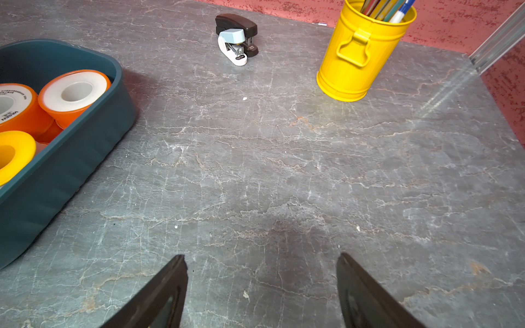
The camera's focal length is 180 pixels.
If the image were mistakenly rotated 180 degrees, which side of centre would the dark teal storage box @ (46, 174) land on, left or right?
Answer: right
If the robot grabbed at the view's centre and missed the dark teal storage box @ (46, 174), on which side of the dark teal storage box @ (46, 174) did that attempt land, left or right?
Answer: right
